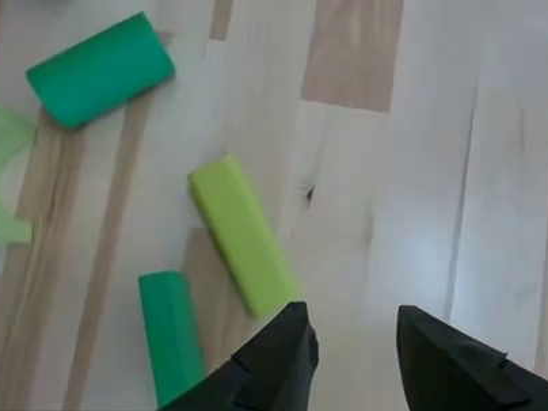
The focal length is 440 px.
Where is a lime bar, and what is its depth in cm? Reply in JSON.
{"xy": [223, 194], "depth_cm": 20.4}
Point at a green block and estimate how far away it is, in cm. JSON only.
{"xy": [84, 82], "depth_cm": 20.0}
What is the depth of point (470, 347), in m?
0.080
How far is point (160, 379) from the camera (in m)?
0.180
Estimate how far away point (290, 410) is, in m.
0.075
